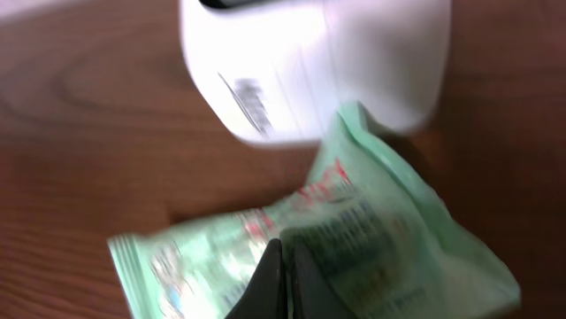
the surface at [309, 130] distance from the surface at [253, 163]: 3.5 centimetres
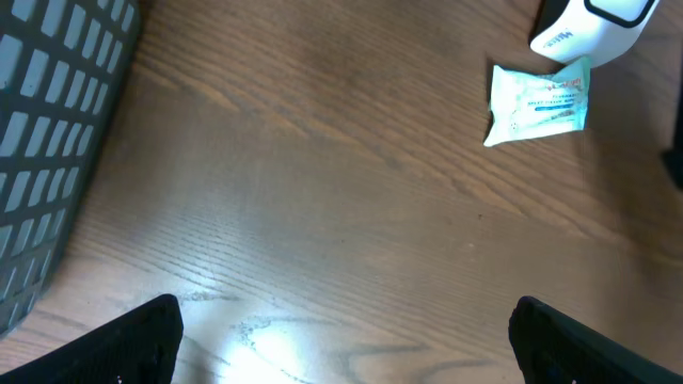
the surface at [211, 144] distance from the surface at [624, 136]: 50.0 centimetres
